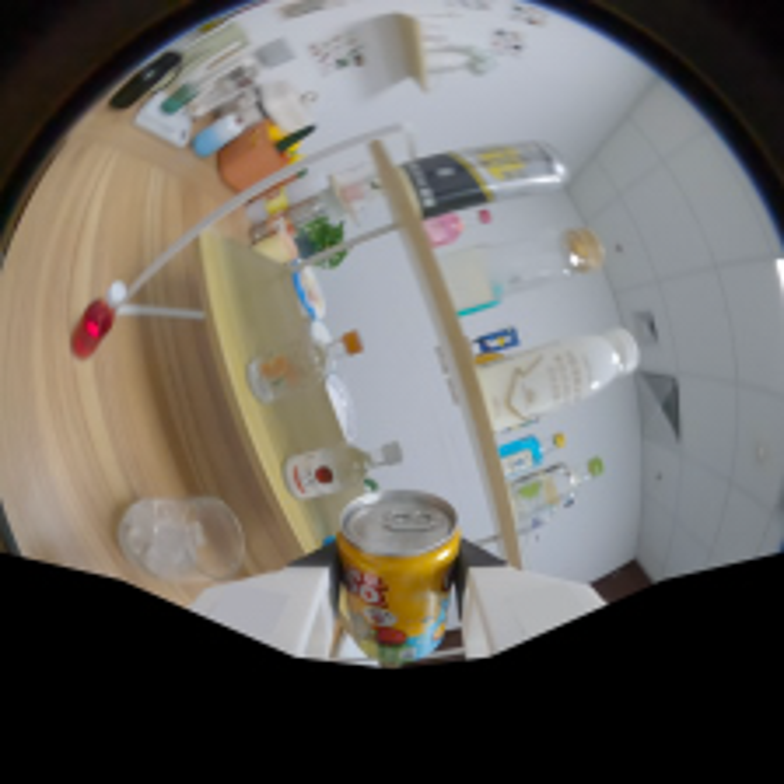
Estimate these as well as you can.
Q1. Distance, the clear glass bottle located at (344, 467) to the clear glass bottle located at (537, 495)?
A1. approximately 156 mm

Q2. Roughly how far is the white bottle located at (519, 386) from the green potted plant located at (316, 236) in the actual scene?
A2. approximately 1360 mm

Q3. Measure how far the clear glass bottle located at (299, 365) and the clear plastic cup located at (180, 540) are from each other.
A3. approximately 154 mm

